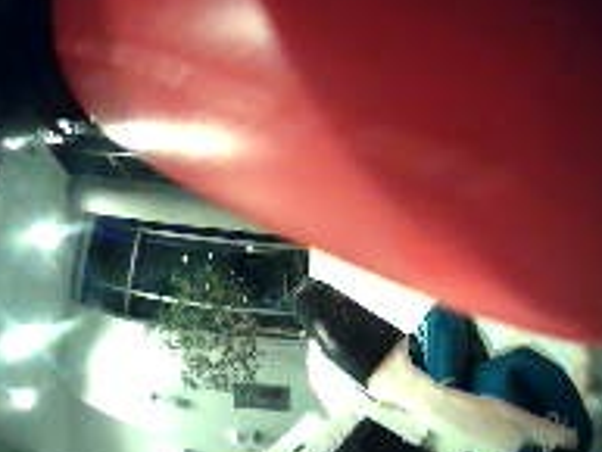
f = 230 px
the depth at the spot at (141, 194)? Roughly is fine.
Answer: approx. 2.9 m
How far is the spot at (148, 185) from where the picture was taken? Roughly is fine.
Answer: approx. 2.9 m
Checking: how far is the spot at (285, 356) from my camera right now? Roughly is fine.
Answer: approx. 3.1 m
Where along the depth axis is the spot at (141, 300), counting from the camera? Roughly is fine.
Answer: approx. 3.5 m
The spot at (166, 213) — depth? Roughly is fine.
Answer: approx. 3.0 m
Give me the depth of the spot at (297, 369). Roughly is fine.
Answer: approx. 3.0 m
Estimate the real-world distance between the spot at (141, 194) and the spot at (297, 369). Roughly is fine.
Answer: approx. 3.2 m
